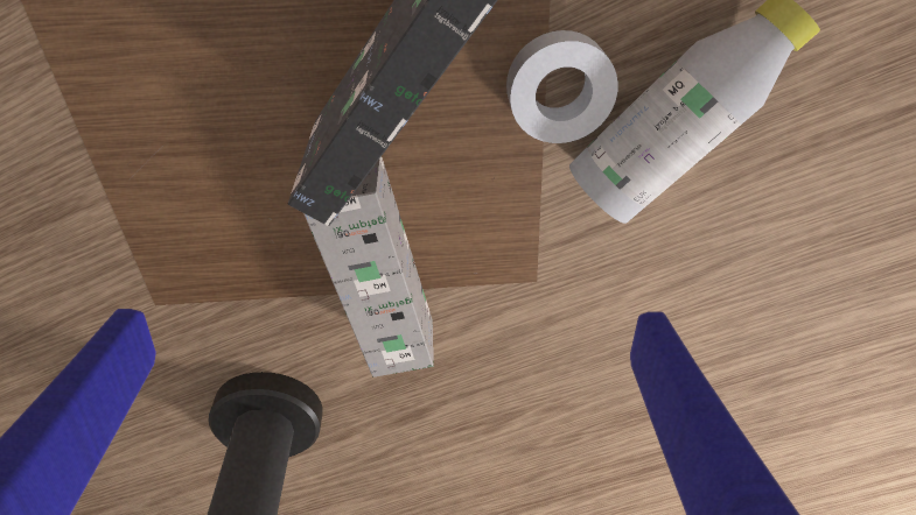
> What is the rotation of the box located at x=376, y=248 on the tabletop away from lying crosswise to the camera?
79°.
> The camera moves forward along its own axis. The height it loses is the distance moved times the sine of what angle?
53°.
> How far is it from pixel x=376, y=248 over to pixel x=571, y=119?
136 millimeters.
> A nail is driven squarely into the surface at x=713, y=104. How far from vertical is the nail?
18°.
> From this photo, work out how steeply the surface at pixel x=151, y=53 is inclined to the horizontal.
0°.
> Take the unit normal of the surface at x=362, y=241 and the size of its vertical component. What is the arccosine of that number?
0°.
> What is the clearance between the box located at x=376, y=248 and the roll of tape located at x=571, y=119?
84 millimeters.
